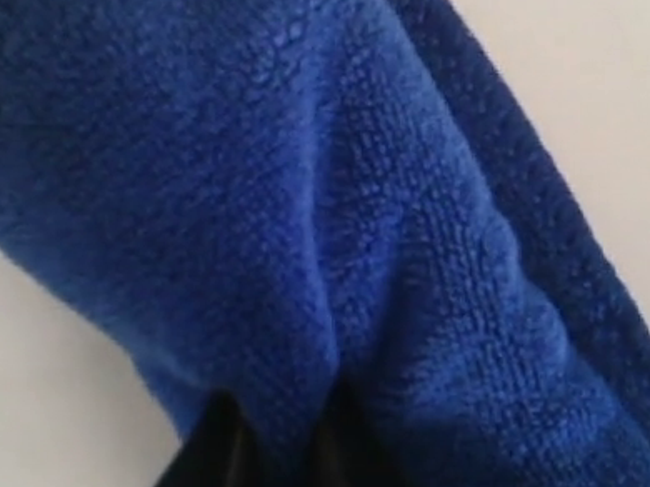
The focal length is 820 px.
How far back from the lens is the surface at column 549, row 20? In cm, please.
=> 14.4
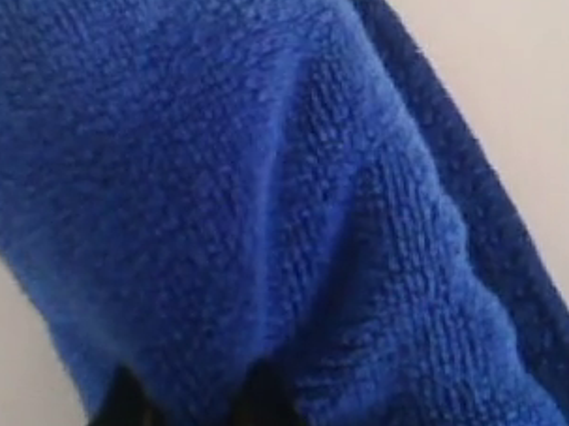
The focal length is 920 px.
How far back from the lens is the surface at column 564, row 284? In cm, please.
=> 15.4
